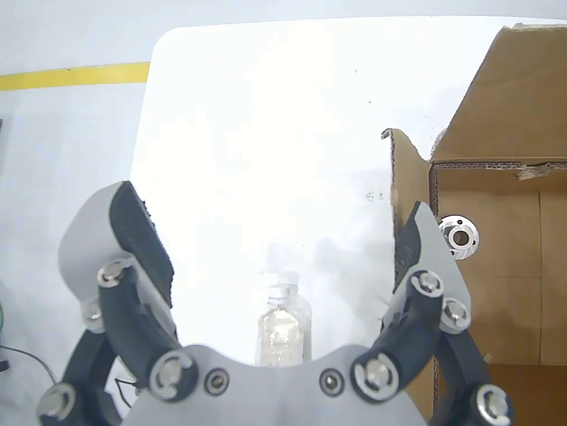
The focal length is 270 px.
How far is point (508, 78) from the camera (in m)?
0.148
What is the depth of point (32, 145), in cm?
131.4
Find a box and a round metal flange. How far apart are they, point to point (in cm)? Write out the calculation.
Box: pixel (543, 153), depth ≈ 20.3 cm
Round metal flange: pixel (460, 232), depth ≈ 34.8 cm
Offset in the image plane ≈ 8.8 cm
Depth offset = 34.8 - 20.3 = 14.5 cm
Straight-line distance = √(offset in the image plane² + depth offset²) = √(8.8² + 14.5²) = 17.0 cm
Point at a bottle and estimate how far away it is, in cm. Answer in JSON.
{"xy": [280, 337], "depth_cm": 34.7}
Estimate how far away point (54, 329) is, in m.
1.161
